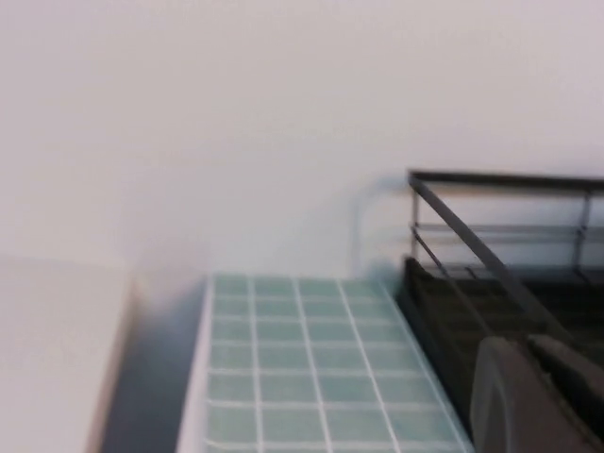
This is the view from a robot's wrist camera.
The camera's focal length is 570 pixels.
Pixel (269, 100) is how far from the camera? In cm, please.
About 58.7 centimeters from the camera.
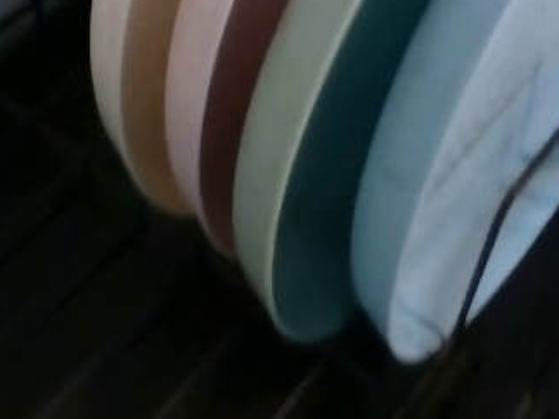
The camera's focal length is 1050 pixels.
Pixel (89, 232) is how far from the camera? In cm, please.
About 42.4 centimeters from the camera.
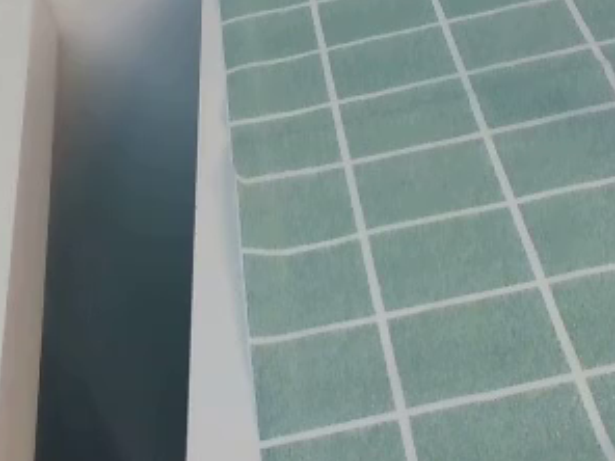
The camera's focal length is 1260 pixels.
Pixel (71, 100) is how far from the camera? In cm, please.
About 67.7 centimeters from the camera.
